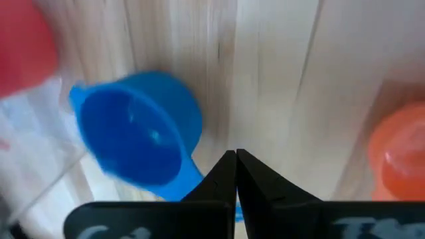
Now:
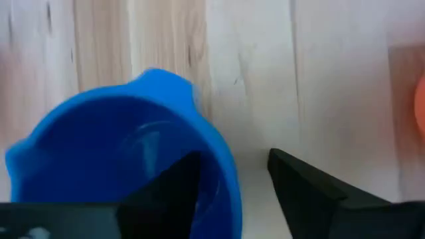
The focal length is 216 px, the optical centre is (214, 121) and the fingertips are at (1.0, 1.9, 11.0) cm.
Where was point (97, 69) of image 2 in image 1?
[145, 38]
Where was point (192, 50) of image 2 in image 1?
[222, 46]
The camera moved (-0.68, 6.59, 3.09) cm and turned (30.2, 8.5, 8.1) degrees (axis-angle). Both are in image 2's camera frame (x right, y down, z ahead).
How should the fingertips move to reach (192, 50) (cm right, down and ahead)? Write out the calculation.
Match in image 1: (222, 46)
Lens distortion: small
With the camera's turn undone = (222, 46) rotated by (-30.2, -8.5, -8.1) degrees = (187, 165)
Disparity in y = 165 - 50 = 115 px
Pixels from centre = 165 - 121 = 44 px
Depth = (focal length * move down - pixels from centre * move ahead) / disparity = (216 * 6.59 - 44 * 3.09) / 115 = (1423.44 - 135.96) / 115 = 1287.48 / 115 = 11.2 cm
Right of the camera = (x - centre x) * depth / focal length = (192 - 214) * 11.2 / 216 = -1.1 cm
Down from the camera = (y - centre y) * depth / focal length = (50 - 121) * 11.2 / 216 = -3.7 cm
Offset = (right, down, depth) - fingertips = (-1.1, -3.7, 11.2) - (1.0, 1.9, 11.0) = (-2.1, -5.6, 0.2) cm
If I closed now, would that point be between the fingertips? no
